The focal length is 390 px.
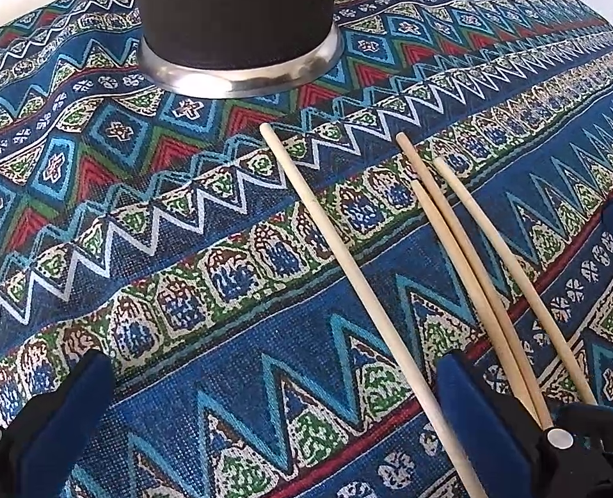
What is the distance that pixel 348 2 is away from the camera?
0.240 m

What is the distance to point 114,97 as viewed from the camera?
17.0 cm

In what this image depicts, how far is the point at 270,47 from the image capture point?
16.7cm

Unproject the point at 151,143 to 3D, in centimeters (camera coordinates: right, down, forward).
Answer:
(-6.7, -4.6, 16.0)

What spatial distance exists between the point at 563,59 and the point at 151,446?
35.6cm

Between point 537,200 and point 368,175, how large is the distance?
3.24 inches

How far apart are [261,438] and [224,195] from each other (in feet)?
0.288

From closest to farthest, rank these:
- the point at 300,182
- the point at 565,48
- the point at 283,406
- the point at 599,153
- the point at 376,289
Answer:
the point at 283,406, the point at 376,289, the point at 300,182, the point at 599,153, the point at 565,48

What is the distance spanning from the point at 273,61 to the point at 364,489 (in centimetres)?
17.9

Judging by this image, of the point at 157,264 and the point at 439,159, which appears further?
the point at 439,159

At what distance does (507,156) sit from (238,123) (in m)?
0.129

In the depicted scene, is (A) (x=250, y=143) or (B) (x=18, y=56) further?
(B) (x=18, y=56)

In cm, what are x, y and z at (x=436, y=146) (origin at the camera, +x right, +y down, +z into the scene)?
(6.0, -4.6, 16.9)

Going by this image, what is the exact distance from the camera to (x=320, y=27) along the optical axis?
0.179 metres

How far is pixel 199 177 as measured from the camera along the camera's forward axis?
0.487ft

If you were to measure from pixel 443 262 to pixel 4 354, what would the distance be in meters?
0.163

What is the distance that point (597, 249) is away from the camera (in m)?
0.148

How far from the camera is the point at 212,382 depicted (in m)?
0.112

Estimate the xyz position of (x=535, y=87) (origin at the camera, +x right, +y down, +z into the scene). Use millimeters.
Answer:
(149, -101, 207)

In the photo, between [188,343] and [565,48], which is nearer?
[188,343]

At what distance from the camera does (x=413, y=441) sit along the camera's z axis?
0.107 metres

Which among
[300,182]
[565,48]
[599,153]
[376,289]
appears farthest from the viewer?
[565,48]

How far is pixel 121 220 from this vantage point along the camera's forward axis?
13.5cm
